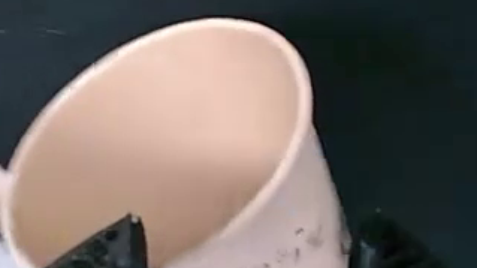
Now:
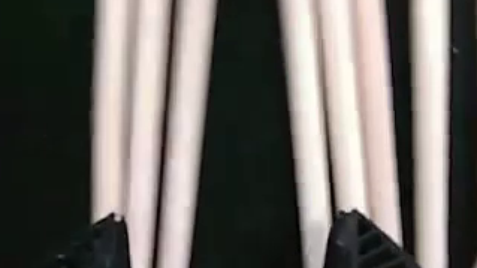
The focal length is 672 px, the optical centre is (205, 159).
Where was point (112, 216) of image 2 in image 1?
moved
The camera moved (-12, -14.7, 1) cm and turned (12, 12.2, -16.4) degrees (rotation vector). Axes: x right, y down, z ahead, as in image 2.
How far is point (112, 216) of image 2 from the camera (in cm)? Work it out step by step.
In image 1: it moved, so can't triangulate
Estimated depth ≈ 13.5 cm
